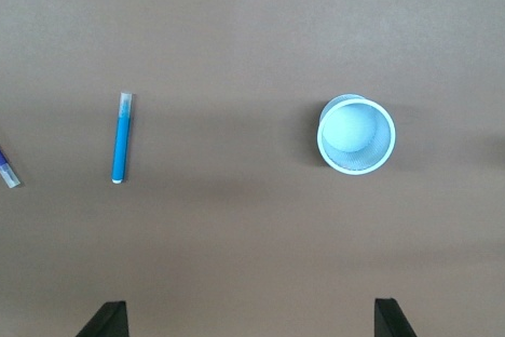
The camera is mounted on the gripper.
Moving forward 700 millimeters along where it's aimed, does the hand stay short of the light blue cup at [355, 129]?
no
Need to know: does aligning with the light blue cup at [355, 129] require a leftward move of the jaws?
no
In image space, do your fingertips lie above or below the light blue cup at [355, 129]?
below
